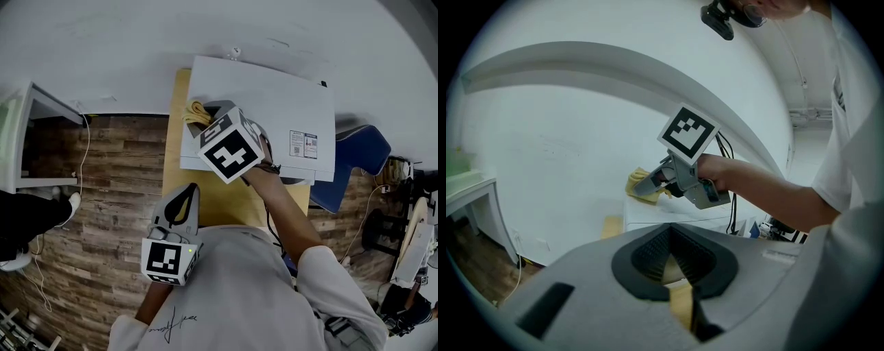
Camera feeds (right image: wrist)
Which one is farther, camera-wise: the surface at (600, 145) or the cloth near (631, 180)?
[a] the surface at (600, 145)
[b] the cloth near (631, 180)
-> a
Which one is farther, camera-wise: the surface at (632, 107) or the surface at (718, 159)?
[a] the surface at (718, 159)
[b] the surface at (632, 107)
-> b
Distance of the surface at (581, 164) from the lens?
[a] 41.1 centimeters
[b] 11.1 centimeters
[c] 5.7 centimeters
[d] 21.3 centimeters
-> a
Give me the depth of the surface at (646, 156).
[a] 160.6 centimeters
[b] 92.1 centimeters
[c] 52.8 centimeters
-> c
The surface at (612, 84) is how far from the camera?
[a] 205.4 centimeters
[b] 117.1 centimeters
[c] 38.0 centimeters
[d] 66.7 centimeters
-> c
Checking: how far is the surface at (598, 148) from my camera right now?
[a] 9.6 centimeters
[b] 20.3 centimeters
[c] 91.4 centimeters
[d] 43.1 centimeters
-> d
